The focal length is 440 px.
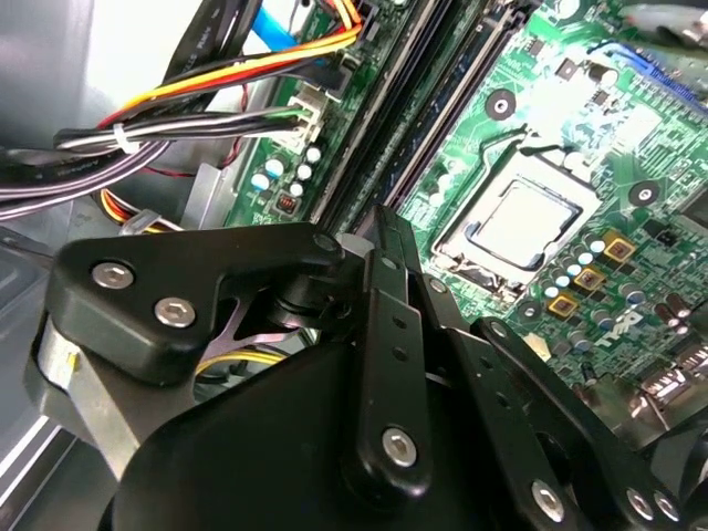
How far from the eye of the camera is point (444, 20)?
15.1 centimetres

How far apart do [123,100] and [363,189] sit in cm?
12.2

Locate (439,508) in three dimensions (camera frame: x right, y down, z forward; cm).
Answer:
(1.3, 3.6, 6.4)

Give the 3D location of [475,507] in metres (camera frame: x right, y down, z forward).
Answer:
(0.019, 0.038, 0.067)

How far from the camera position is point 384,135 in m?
0.175

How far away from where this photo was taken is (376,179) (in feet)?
0.618

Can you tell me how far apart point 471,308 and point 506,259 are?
3.5 cm

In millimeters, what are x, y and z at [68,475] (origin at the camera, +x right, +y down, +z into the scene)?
(-133, 100, 203)

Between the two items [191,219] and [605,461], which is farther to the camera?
[191,219]

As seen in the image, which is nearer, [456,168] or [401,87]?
[401,87]

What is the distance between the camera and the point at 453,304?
125 millimetres

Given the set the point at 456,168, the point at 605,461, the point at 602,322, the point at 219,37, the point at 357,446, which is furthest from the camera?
the point at 602,322

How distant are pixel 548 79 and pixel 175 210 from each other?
0.184 meters

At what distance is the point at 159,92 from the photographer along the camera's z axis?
13.0 cm

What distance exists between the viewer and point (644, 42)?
0.448 feet

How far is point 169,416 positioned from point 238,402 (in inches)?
0.45

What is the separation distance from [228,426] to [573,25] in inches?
6.83

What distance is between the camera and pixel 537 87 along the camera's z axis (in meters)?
0.168

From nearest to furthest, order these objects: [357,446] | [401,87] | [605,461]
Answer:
[357,446], [605,461], [401,87]

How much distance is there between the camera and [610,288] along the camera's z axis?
21.3 cm

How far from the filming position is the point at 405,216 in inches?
7.98

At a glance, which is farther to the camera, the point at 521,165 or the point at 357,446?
the point at 521,165

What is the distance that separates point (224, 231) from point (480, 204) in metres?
0.127
